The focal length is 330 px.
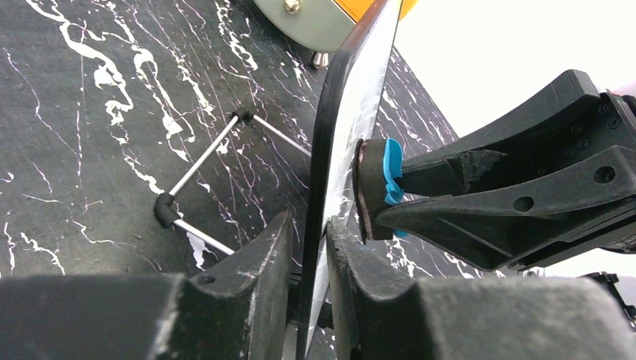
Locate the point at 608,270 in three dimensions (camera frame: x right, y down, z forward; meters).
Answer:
(0.668, 0.197, 0.722)

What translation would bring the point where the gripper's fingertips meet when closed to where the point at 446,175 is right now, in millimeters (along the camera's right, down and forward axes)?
(87, -24, 55)

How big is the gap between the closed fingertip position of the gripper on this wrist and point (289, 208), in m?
0.17

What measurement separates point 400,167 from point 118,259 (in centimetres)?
18.6

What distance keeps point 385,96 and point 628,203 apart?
509 millimetres

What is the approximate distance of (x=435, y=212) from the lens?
0.18 m

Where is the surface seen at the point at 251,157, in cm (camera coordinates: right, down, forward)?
(-6.0, -2.6, 32.0)

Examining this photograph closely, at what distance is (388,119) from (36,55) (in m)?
0.48

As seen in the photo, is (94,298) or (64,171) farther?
(64,171)

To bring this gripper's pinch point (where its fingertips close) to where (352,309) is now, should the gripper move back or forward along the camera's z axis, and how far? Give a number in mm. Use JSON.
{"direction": "back", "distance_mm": 78}

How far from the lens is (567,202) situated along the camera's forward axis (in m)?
0.14

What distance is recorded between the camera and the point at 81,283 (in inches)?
1.34

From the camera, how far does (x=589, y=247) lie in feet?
0.54

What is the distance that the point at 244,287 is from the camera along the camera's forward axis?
7.0cm

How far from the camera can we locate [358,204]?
0.645 ft

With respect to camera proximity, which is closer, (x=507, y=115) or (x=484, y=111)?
(x=507, y=115)

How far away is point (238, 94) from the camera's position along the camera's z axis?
0.35 meters

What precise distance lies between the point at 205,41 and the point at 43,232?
255 mm

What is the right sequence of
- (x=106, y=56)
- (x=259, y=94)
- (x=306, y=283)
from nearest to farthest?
(x=306, y=283), (x=106, y=56), (x=259, y=94)

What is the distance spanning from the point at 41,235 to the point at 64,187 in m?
0.03

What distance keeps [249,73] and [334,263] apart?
1.059 feet

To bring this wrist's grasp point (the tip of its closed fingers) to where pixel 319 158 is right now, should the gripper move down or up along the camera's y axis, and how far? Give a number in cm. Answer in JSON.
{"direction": "up", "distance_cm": 2.8}

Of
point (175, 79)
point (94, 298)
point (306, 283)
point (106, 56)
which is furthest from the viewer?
point (175, 79)

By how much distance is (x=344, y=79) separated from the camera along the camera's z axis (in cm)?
11.4

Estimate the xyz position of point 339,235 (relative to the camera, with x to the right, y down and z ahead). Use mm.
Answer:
(10, 19, 116)

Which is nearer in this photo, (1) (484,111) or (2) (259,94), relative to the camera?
(2) (259,94)

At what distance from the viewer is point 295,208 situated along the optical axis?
0.33 meters
